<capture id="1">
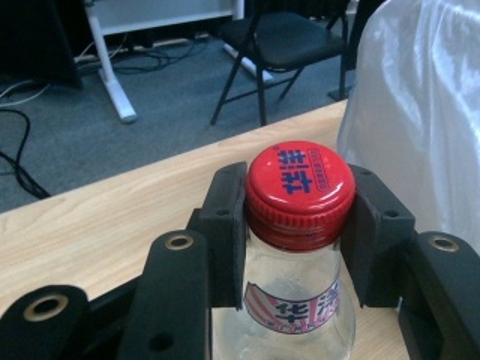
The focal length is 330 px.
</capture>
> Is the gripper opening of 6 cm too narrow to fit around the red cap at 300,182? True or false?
False.
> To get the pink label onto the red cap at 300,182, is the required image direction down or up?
up
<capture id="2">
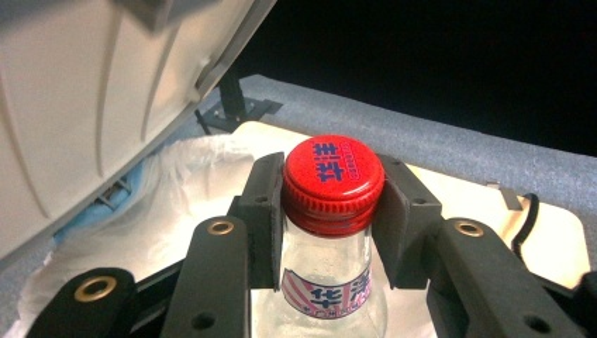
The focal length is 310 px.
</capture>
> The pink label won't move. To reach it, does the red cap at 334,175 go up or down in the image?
down
